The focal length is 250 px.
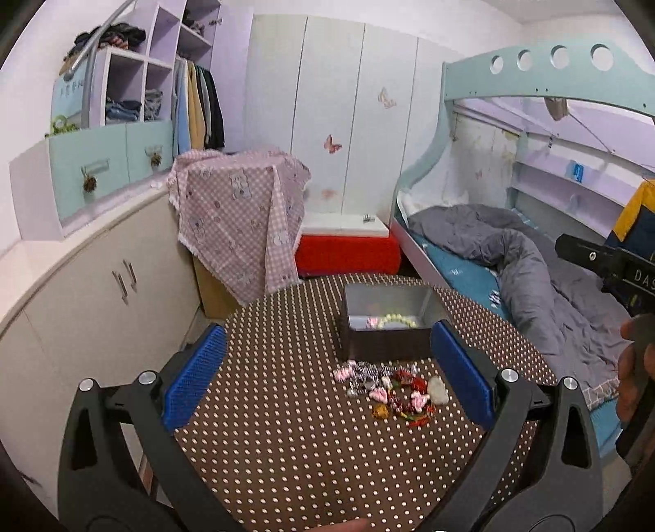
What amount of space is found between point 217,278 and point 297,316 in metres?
0.865

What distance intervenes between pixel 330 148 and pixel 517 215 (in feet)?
4.757

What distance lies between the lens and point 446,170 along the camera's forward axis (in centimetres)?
171.3

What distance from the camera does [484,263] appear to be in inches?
45.57

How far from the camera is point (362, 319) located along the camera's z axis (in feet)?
1.260

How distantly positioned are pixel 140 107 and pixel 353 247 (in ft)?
4.523

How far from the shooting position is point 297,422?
228 mm

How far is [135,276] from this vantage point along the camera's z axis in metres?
0.662

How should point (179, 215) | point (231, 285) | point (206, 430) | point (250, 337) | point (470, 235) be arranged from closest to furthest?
point (206, 430), point (250, 337), point (179, 215), point (231, 285), point (470, 235)

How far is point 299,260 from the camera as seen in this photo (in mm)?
1564

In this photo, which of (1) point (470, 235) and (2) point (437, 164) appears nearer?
(1) point (470, 235)

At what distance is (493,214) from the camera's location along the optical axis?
1449 mm

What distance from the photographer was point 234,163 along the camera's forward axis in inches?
39.27

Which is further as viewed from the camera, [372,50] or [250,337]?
[372,50]

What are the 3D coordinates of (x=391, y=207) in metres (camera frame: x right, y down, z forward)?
(0.468, -0.345, 1.823)

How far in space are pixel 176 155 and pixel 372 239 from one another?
47.66 inches

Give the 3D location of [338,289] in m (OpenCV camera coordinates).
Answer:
(0.017, 0.066, 0.460)
